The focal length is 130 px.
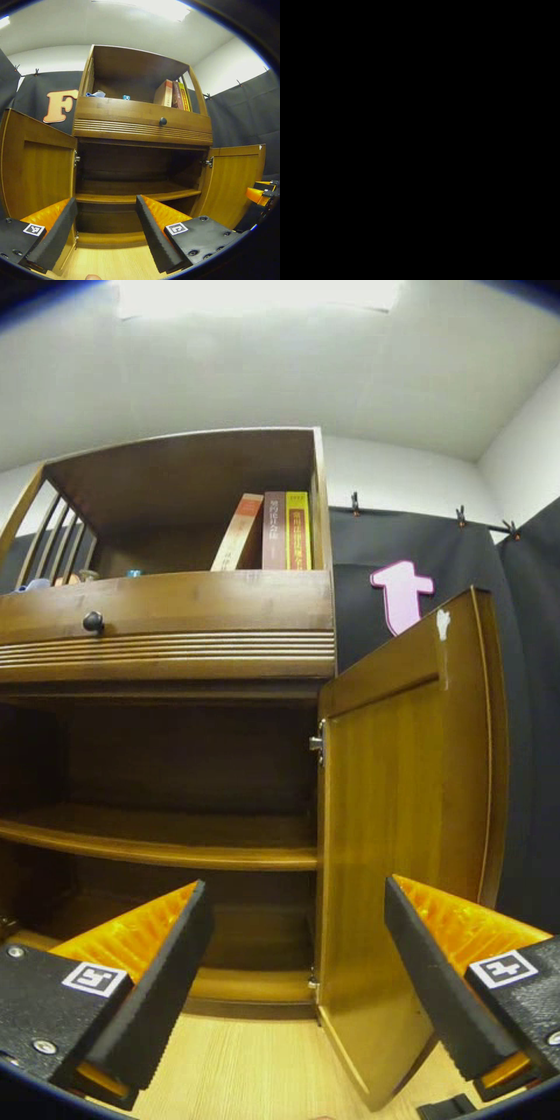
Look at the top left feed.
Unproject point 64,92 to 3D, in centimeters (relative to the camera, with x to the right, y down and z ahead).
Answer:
(-59.7, -46.6, 82.3)

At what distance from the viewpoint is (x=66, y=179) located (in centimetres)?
28.4

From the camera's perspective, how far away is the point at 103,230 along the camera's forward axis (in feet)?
1.610

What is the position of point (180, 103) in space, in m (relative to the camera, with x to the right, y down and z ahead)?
(0.247, -0.232, 0.666)

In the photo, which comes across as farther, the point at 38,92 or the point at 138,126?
the point at 38,92

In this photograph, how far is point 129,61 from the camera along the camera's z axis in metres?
0.644

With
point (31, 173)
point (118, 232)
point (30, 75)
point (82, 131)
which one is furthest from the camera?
point (30, 75)

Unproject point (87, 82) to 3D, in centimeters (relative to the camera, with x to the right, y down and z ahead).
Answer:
(-22.5, -31.3, 48.7)

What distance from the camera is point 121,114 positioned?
1.297ft

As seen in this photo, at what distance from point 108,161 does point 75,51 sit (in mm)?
1739

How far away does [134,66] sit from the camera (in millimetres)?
693

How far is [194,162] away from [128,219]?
567 millimetres

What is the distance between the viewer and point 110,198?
403 mm

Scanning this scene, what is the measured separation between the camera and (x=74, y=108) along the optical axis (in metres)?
0.823

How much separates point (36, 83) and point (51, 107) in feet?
1.235

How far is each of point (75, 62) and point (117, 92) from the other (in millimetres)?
890

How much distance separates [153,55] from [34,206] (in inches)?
34.96

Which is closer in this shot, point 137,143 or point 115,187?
point 137,143

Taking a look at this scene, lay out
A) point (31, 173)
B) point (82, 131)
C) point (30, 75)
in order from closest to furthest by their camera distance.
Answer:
point (31, 173)
point (82, 131)
point (30, 75)

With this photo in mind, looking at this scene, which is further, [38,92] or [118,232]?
[38,92]

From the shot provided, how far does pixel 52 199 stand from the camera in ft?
0.595

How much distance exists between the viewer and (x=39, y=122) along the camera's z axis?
0.137m

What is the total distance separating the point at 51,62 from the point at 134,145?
1.569 metres
